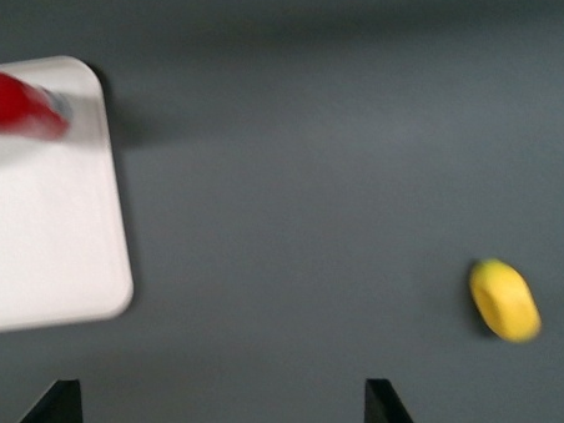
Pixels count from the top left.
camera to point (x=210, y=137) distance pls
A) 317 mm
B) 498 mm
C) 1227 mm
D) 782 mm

B

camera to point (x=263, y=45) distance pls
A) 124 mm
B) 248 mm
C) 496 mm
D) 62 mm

C

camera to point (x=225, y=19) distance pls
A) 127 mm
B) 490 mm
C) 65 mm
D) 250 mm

B

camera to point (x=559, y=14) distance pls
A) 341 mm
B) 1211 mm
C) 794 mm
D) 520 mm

D

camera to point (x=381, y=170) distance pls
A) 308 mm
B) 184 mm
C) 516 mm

C

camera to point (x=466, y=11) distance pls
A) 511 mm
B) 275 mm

A

